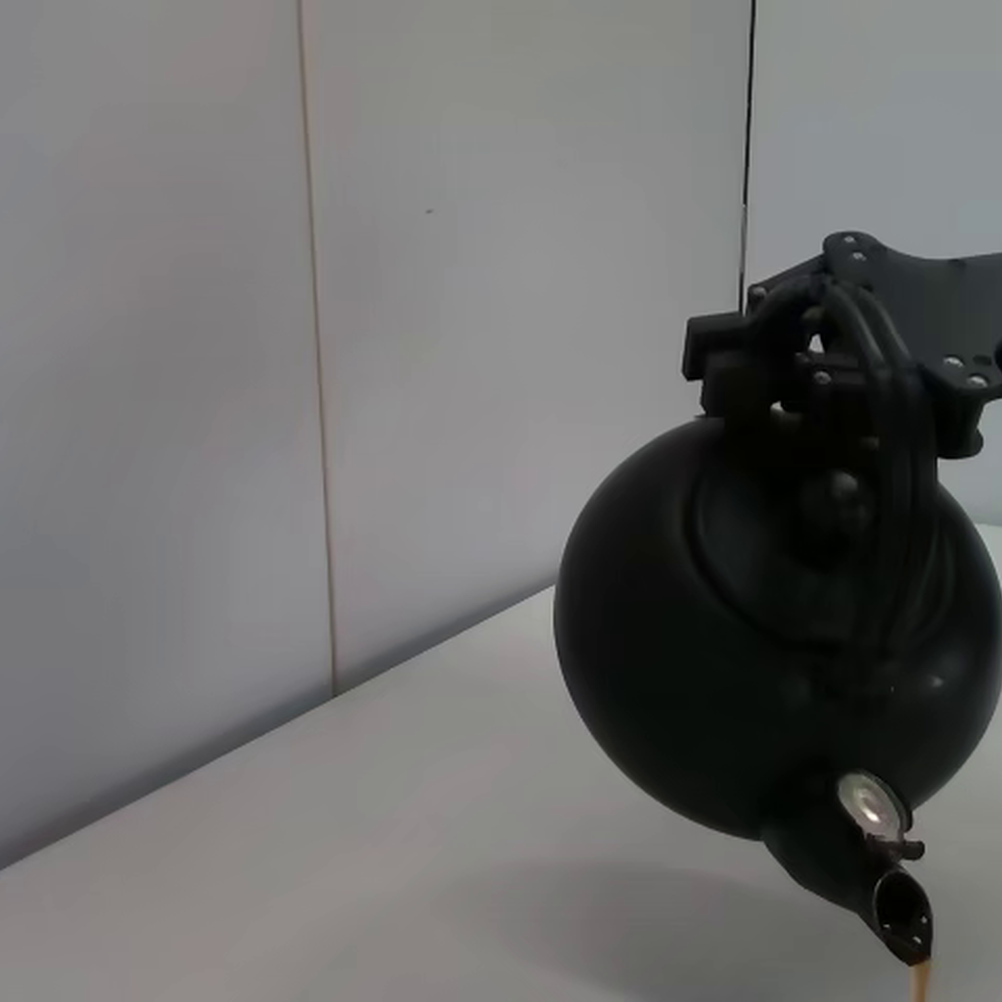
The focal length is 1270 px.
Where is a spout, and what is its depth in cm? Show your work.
Position in the image: (829, 856)
Edge pixels: (836, 903), (886, 847)
Apparent span = sqrt((886 - 836)**2 + (903 - 847)**2) = 75 px
True span ~ 1.8 cm
Depth = focal length * true span / apparent span = 1270 * 1.8 / 75 = 30.5 cm
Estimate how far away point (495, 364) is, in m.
0.67
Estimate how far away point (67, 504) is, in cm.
46.5
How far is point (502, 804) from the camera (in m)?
0.48
